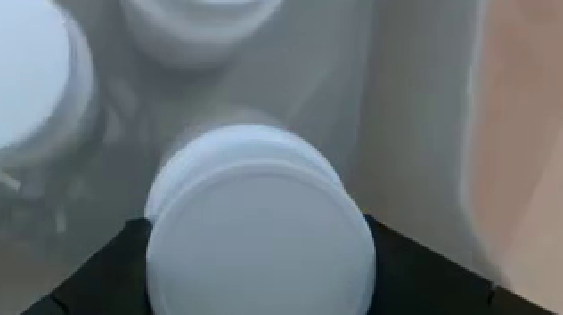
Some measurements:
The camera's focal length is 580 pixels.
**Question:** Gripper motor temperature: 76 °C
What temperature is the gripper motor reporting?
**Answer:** The gripper motor is reporting 76 °C.

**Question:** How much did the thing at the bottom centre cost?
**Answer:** Can't tell from the photo.

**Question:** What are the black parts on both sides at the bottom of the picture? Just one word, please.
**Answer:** Gripper

**Question:** Estimate the extra distance from the camera to the point at 508,63 compared with the point at 369,269.
**Answer:** 10.0 cm

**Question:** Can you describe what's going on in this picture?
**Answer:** Several white objects with round tops, which look like capped bottles, sit in a greyish container. The nearest one is at the bottom centre, with black gripper fingers on either side of it. A pinkish-tan surface shows beyond the container on the right.

